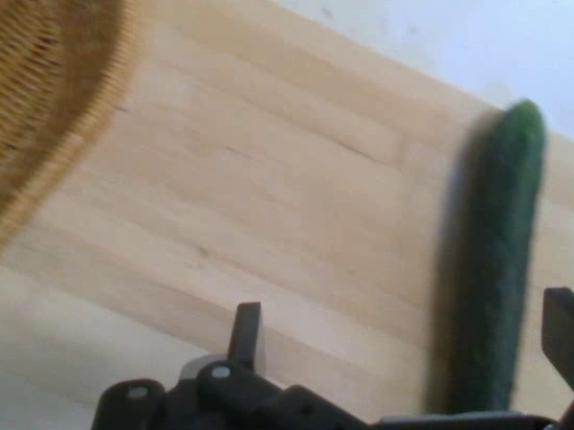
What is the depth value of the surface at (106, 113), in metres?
0.288 metres

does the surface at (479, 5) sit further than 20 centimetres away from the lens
Yes

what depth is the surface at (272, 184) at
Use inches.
14.5 inches

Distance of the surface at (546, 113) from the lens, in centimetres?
41.8 centimetres

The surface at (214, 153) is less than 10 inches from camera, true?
No

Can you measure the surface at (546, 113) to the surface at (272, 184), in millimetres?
190 millimetres

